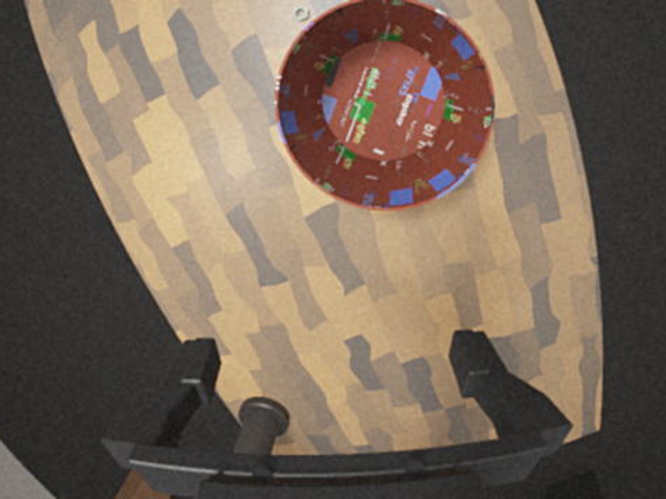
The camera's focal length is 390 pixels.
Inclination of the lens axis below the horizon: 66 deg
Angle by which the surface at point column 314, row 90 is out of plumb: 11 deg
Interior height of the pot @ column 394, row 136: 129mm
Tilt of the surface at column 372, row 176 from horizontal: 80 deg
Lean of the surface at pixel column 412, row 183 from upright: 8 deg
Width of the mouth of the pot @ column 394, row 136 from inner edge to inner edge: 178mm
